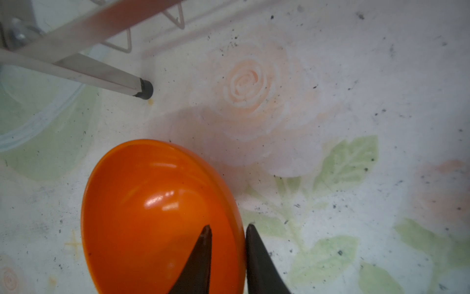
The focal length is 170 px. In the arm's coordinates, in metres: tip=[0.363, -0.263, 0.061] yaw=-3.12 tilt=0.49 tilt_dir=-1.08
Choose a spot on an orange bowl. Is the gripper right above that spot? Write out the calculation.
Orange bowl: pixel (155, 192)
Where the gripper would land: (240, 204)
Offset right in the picture: about -0.058 m
Offset up in the picture: about 0.016 m
Picture right, in the arm's axes = (cos(yaw), sin(yaw)) = (cos(-3.12), sin(-3.12)) = (-1.000, -0.022)
Picture up, in the arm's axes = (-sin(yaw), cos(yaw)) = (0.022, -1.000)
Move = offset right * picture right + offset up * picture up = -0.058 * (-1.000, -0.022) + 0.016 * (0.022, -1.000) = (0.058, -0.015) m
New position = tip + move = (0.363, -0.263) + (0.058, -0.015) = (0.421, -0.278) m
Length of the move = sqrt(0.058^2 + (-0.015)^2) = 0.060 m
Lined up (within 0.02 m)? 0.060 >= 0.02, so no
